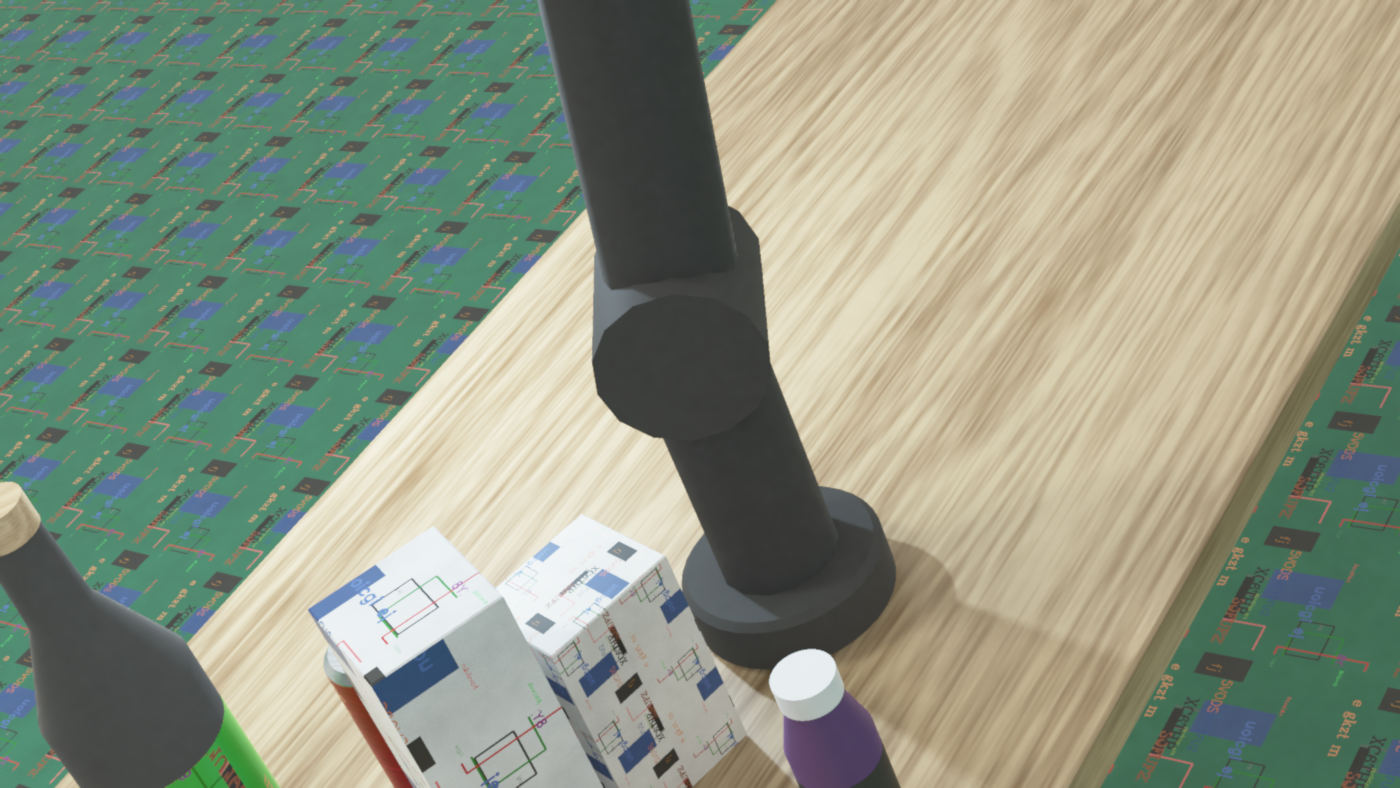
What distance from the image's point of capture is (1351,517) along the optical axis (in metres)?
1.994

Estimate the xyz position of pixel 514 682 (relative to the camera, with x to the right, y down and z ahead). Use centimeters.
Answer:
(-8.2, 12.8, 97.8)

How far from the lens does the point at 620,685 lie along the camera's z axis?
3.477 ft

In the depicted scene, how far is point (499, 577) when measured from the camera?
1.298 metres

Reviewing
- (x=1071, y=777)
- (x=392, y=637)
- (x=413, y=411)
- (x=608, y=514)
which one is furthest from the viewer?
(x=413, y=411)

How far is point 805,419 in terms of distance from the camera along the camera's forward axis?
1320 mm

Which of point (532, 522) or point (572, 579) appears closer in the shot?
point (572, 579)

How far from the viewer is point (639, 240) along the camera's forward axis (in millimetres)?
1023

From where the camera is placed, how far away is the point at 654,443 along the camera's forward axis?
1351 mm

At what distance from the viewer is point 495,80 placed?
10.696 feet

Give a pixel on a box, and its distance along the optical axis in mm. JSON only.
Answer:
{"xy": [624, 658], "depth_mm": 1057}

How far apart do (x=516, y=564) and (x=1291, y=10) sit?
2.149ft

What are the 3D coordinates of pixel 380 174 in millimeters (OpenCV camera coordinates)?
(-455, -313, 3145)

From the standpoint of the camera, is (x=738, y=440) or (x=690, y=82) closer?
(x=690, y=82)

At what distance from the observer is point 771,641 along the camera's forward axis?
1.141 metres

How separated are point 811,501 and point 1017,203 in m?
0.369

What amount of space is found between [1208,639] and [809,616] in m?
0.896

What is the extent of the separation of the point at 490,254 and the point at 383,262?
0.168 m
